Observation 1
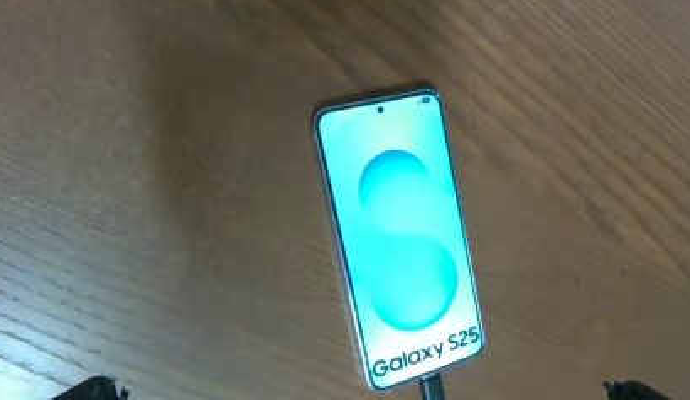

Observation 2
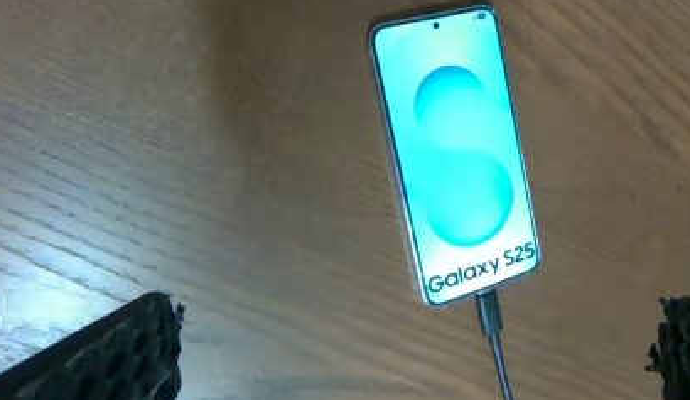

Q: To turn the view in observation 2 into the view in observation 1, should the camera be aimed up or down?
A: up
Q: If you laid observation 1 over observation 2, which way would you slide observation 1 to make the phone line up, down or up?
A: up
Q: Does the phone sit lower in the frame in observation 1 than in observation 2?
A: yes
